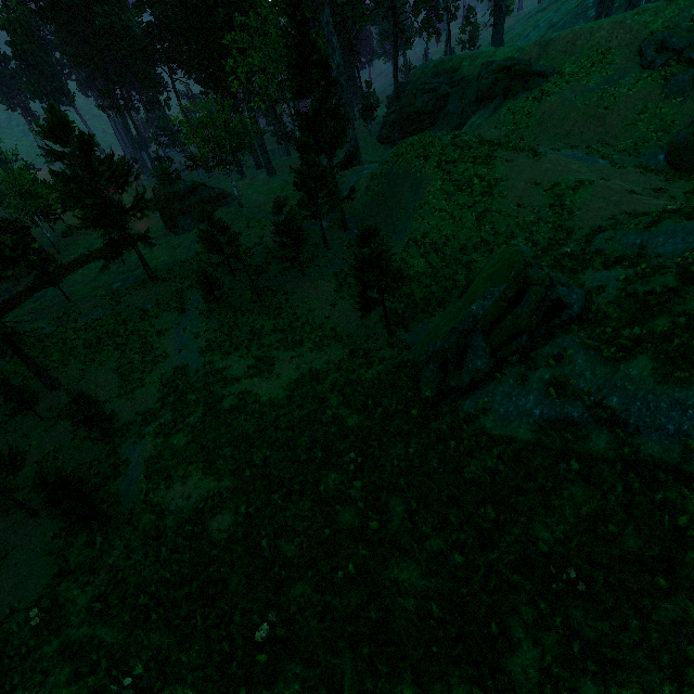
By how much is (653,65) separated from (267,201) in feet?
111

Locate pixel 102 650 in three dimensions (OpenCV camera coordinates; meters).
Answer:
(-6.66, 8.25, 9.45)

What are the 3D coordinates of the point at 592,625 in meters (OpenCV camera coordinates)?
(4.48, 5.08, 6.33)

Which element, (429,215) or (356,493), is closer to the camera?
(356,493)

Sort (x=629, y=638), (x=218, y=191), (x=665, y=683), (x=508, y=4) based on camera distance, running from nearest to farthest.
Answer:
(x=665, y=683), (x=629, y=638), (x=218, y=191), (x=508, y=4)

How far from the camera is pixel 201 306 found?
2797 centimetres

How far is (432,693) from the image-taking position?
261 inches

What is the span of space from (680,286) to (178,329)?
94.2 feet

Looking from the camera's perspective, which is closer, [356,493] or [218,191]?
[356,493]

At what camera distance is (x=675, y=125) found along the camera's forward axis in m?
23.1

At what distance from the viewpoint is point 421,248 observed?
24594mm

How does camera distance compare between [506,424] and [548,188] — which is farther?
[548,188]

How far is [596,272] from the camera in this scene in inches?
568

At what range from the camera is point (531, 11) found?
68.6m

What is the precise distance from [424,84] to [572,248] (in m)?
34.6

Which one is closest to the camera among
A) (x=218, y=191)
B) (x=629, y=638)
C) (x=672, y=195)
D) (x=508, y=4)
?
(x=629, y=638)

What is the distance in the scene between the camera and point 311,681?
7316 mm

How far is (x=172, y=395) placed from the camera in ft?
67.9

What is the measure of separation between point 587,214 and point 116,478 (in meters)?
27.0

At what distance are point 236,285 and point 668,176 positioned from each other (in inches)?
1168

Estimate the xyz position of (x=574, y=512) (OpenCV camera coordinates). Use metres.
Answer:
(5.22, 3.80, 7.98)

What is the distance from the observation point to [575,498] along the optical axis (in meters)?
8.26

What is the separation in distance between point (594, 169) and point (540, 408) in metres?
20.3
